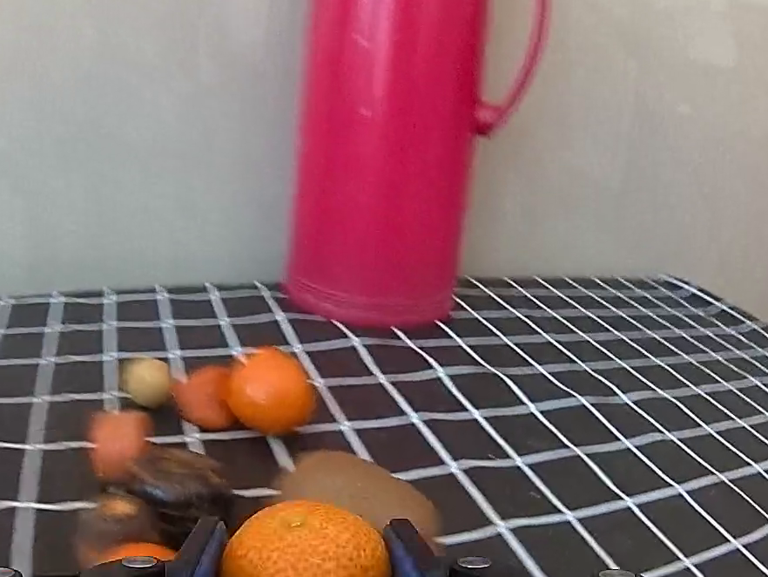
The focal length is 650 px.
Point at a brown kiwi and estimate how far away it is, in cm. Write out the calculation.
Location: (360, 491)
Endpoints: (289, 469), (438, 512)
Apparent size = √((438 - 289)² + (512 - 469)²) = 155 px
Actual size ≈ 5.5 cm
Depth = focal length · actual size / apparent size = 650 · 5.5 / 155 = 23.1 cm
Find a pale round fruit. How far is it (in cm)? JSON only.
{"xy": [146, 382], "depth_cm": 32.5}
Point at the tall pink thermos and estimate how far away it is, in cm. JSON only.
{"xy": [394, 81], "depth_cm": 39.8}
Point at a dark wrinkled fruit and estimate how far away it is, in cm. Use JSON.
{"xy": [177, 486], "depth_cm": 23.9}
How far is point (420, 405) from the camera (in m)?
0.36
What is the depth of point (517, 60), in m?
0.53
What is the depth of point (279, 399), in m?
0.31
